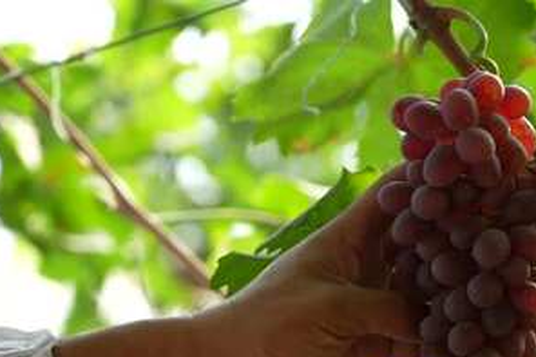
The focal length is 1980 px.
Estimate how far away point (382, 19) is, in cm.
126.9
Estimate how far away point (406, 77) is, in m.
1.306
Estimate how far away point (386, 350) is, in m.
1.119
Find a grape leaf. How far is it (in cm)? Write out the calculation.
Pixel: (290, 232)
Opposite edges: (212, 287), (375, 171)
Size in pixels = sqrt((375 - 212)^2 + (287 - 171)^2) = 200 px
Actual size: about 12.1 cm
Distance from the camera = focal length * actual size / size in pixels = 1980 * 12.1 / 200 = 119.8 cm
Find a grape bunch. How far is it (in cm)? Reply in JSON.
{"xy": [477, 227], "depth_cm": 96.7}
